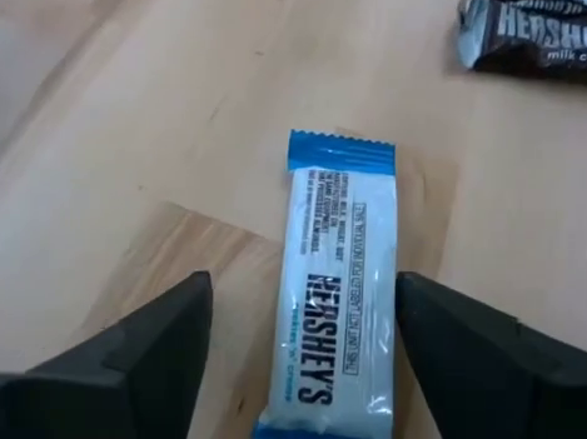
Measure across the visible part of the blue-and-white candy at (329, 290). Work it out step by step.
Physical size ≈ 3.0 cm
Edge pixels: (280, 284), (395, 298)
Size in the image = √((395 − 280)² + (298 − 284)²) = 116 px
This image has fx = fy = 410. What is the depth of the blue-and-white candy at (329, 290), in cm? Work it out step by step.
Depth = focal length × physical size / size in the image = 410 × 3.0 / 116 = 10.6 cm
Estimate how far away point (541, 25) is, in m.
0.149
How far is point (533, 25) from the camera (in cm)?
14.9
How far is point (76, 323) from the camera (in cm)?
10.8
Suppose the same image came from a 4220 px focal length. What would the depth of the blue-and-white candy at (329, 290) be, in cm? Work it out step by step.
Depth = focal length × physical size / size in the image = 4220 × 3.0 / 116 = 109.1 cm
